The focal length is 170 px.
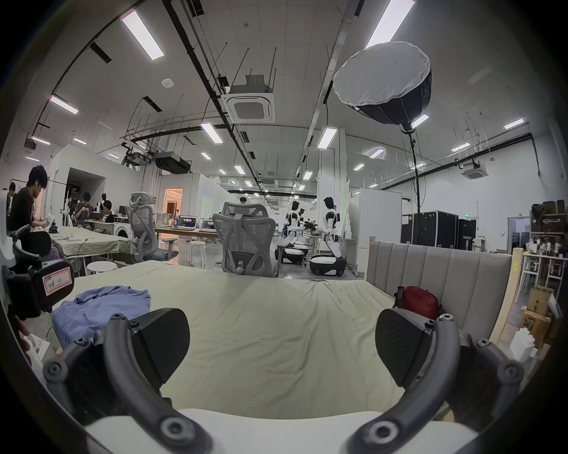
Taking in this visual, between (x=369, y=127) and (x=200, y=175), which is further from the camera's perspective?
(x=200, y=175)

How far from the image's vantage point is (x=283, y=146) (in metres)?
7.066

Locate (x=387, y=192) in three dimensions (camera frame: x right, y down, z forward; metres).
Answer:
(2.150, -0.722, 3.036)

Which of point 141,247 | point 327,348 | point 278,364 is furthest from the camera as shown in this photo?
point 141,247

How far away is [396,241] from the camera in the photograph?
302.3cm

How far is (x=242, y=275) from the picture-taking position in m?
1.264

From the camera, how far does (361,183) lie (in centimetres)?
704.2

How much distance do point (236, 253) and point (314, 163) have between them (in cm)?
693.6

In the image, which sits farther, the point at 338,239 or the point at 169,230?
the point at 338,239

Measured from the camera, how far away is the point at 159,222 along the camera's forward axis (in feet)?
6.744

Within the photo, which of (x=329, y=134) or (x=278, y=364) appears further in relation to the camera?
(x=329, y=134)

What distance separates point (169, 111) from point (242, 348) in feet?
25.833

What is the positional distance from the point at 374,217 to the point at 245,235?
2839mm

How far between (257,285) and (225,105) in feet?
11.400

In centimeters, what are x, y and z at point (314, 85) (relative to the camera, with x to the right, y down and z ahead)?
(89.6, -418.0, 377.6)

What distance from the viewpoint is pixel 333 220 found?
122.30 inches

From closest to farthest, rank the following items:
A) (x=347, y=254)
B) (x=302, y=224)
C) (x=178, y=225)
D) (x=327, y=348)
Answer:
(x=327, y=348), (x=178, y=225), (x=347, y=254), (x=302, y=224)

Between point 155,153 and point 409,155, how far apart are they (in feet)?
37.247

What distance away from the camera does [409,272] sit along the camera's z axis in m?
0.768

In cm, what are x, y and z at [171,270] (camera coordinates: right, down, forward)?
(-88.3, 34.1, 110.9)

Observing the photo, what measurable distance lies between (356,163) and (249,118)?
17.768 feet

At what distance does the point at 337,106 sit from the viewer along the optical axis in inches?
179.28

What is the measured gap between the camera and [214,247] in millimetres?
5398
